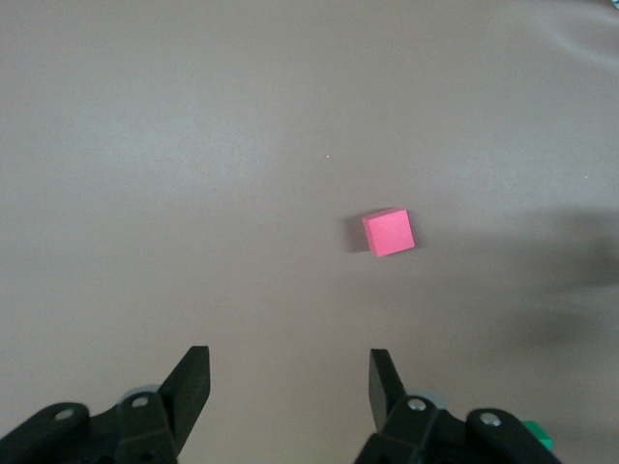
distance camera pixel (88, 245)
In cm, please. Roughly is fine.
62 centimetres
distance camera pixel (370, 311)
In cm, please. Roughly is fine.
64 centimetres
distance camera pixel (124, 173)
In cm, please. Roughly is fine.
61 centimetres
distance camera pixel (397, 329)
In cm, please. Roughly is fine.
65 centimetres
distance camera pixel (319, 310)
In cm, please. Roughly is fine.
64 centimetres
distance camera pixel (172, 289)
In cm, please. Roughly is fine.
63 centimetres
